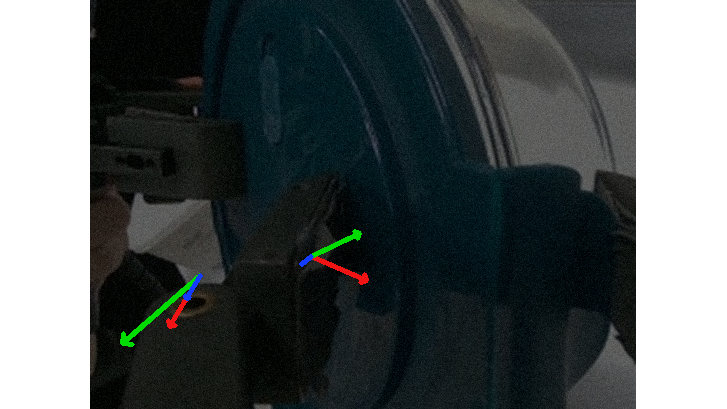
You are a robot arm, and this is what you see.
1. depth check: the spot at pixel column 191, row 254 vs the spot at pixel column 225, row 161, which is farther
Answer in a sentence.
That would be the spot at pixel column 191, row 254.
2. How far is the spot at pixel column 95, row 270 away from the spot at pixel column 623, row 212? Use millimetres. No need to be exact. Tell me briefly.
Estimated: 220 mm.
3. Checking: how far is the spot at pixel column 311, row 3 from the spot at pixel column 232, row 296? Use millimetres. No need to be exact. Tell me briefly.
Roughly 66 mm.
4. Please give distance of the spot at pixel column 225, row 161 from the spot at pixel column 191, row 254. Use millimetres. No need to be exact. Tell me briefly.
About 260 mm, straight-line.
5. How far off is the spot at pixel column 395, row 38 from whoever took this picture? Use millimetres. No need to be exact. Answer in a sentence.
I'd say 82 mm.
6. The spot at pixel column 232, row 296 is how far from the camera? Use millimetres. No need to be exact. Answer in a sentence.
It's roughly 68 mm from the lens.
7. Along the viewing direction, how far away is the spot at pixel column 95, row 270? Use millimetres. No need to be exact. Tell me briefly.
232 mm, roughly.
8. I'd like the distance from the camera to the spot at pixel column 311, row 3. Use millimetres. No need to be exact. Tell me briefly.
Roughly 105 mm.
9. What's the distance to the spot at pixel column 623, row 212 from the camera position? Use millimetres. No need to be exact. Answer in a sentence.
It's roughly 78 mm from the lens.
